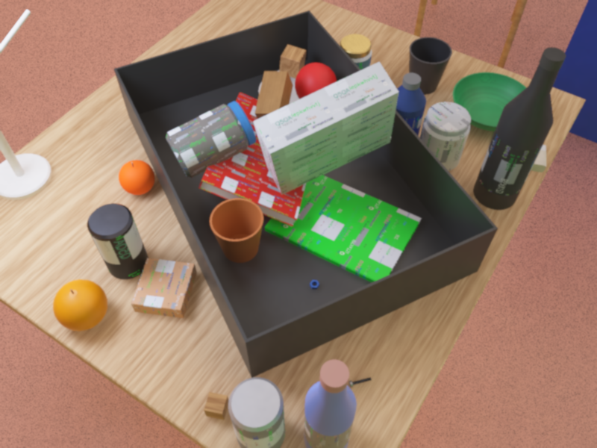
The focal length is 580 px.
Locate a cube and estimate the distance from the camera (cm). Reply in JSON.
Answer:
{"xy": [216, 405], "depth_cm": 78.8}

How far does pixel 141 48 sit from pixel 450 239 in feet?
6.77

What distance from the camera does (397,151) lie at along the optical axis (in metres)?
1.03

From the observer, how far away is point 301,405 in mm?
814

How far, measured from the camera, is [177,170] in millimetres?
1067

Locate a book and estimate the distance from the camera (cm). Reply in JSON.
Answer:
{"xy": [348, 228], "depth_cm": 97.7}

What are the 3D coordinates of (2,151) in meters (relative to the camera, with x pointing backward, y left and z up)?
(-0.990, 0.504, 0.124)

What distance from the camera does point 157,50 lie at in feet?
4.19

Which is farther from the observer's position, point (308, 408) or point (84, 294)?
point (84, 294)

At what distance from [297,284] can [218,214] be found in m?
0.17

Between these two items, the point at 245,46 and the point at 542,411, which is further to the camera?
the point at 542,411

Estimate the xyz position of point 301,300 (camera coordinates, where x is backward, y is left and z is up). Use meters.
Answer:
(-0.908, -0.004, -0.119)

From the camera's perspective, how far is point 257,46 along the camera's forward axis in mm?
1164

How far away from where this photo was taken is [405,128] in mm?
976

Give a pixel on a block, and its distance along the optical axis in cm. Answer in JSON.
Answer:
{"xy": [274, 92], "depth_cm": 102.0}

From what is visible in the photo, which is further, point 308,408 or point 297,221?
point 297,221

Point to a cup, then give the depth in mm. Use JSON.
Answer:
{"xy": [237, 226], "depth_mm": 966}

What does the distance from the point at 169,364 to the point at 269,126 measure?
0.38m

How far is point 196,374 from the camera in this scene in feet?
2.76

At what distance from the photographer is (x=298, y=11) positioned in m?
1.36

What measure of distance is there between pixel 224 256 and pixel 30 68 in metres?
2.02
